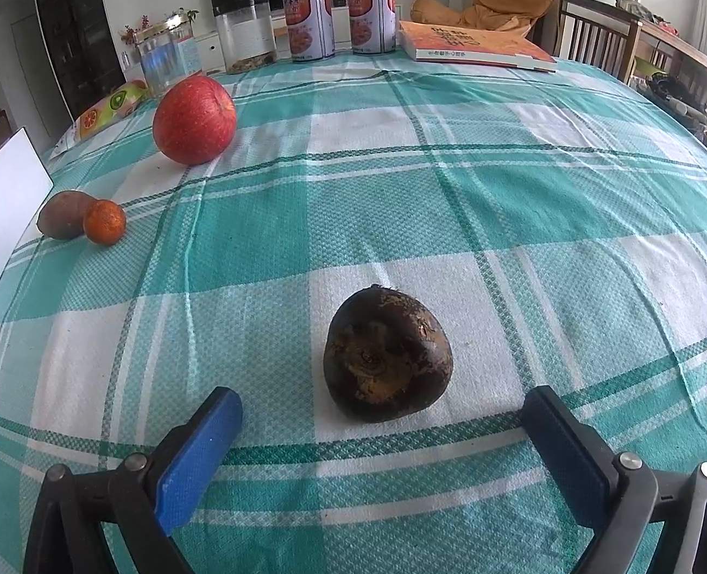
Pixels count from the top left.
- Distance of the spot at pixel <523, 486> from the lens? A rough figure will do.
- 86 millimeters or so.
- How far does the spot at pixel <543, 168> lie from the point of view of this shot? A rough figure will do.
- Looks like 187 millimeters.
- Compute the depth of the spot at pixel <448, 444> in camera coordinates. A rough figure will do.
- About 99 millimeters.
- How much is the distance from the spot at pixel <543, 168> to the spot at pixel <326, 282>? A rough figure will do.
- They're about 164 millimeters apart.
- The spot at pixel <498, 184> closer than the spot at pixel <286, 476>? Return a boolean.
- false
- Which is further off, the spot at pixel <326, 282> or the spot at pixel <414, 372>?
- That's the spot at pixel <326, 282>.
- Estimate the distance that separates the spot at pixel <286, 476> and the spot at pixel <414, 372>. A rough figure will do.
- roughly 56 millimeters
